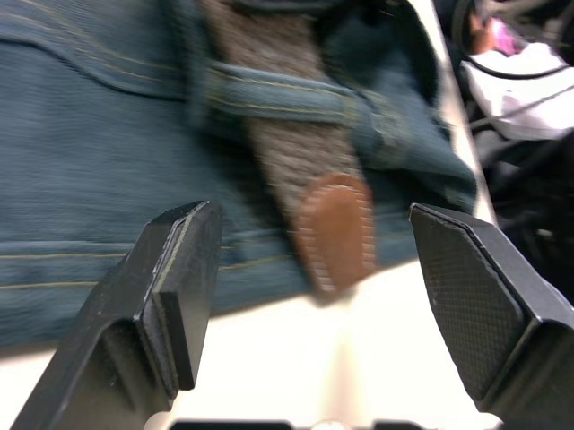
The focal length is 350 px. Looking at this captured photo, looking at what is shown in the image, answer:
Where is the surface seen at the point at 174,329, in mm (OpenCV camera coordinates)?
(-20, 21, 63)

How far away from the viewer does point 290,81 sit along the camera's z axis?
0.382 ft

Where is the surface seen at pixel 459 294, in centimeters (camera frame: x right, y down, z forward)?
(3.7, 1.7, 7.4)

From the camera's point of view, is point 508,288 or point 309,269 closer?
point 508,288

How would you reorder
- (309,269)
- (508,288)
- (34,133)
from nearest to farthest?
(508,288)
(34,133)
(309,269)

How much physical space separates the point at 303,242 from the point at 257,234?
16 millimetres

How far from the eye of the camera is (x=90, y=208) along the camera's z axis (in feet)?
0.295

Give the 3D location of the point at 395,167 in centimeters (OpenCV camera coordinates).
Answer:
(5.1, -2.1, 16.4)

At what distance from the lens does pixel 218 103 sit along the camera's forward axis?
0.345ft

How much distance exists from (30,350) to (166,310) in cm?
3.9

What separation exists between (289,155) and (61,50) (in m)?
0.074

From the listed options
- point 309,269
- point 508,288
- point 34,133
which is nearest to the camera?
point 508,288

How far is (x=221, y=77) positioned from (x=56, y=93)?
0.046m

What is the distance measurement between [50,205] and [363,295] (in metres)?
0.108

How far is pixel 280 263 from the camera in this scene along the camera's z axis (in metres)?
0.123

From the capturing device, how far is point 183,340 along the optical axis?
65 mm

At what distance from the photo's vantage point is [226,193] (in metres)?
0.119

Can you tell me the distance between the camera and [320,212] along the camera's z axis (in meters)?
0.121

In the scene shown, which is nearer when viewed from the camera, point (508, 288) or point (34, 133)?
point (508, 288)

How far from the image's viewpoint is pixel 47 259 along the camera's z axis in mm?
81

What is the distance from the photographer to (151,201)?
10.2 centimetres

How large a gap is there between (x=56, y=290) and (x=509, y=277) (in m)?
0.094

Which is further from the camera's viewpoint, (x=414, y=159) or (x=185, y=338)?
(x=414, y=159)
